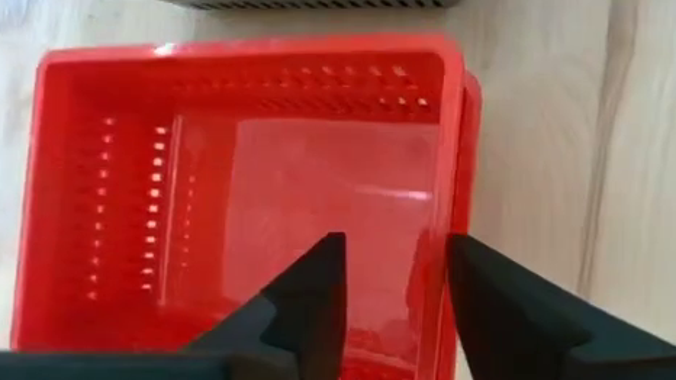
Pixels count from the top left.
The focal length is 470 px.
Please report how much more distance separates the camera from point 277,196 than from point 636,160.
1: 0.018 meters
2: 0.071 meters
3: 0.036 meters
3
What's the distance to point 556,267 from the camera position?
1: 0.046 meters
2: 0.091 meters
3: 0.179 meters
3
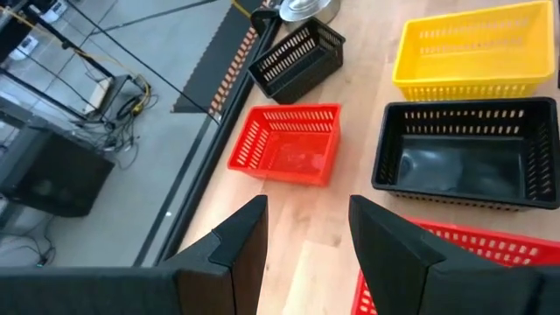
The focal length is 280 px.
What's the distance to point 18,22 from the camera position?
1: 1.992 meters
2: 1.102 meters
1
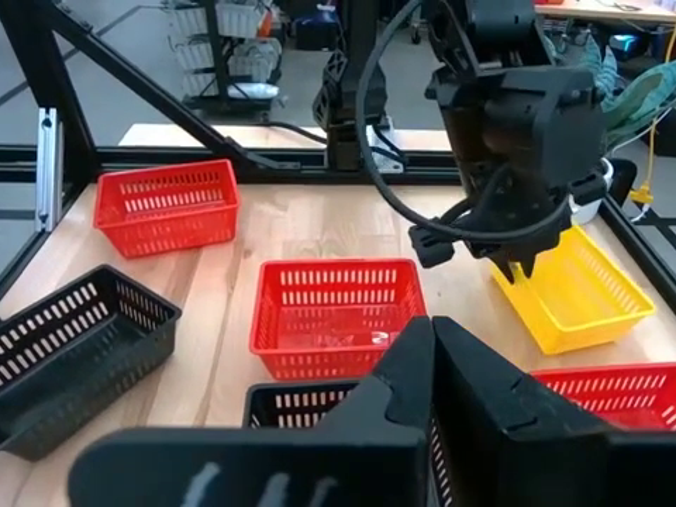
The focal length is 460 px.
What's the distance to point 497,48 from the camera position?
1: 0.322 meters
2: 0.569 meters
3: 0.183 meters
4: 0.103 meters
1
